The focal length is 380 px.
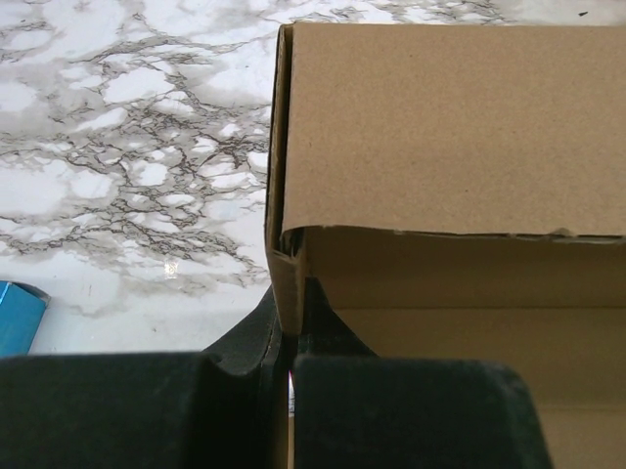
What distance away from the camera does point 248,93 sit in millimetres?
323

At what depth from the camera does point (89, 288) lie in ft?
0.808

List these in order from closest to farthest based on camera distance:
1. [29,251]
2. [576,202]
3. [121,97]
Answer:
[576,202] → [29,251] → [121,97]

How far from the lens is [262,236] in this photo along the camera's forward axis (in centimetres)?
26.3

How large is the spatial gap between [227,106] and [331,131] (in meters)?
0.265

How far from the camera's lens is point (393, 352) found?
0.229 metres

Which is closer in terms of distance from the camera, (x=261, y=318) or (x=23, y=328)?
(x=261, y=318)

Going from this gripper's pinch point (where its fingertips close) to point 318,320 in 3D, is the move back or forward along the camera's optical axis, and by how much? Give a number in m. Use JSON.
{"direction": "back", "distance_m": 0.050}

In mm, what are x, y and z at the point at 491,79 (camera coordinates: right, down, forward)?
(38, -35, 83)

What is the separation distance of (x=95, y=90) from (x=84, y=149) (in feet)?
0.210

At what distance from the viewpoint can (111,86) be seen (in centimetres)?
32.6

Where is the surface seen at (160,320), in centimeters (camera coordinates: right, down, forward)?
(-9.6, 5.1, 23.7)

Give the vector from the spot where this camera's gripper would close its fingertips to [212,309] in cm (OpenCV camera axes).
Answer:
(-5.8, 2.5, 9.2)

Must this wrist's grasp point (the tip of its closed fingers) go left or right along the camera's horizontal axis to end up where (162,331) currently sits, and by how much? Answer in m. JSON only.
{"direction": "left", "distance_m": 0.087}

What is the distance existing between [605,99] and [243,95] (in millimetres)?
286

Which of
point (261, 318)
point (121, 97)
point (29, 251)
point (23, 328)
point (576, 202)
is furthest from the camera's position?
point (121, 97)

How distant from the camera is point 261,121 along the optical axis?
0.310m

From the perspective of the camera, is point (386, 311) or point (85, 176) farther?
point (85, 176)

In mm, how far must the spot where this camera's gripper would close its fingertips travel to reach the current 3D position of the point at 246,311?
102

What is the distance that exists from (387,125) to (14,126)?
1.152ft

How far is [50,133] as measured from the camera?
30.3cm

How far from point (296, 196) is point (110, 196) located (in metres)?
0.252

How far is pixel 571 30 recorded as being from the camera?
3.45 inches

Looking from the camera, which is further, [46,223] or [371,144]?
[46,223]

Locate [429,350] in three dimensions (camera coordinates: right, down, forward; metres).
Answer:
(0.069, 0.067, 0.231)

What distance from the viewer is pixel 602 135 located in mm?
78

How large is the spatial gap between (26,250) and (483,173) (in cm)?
29.4
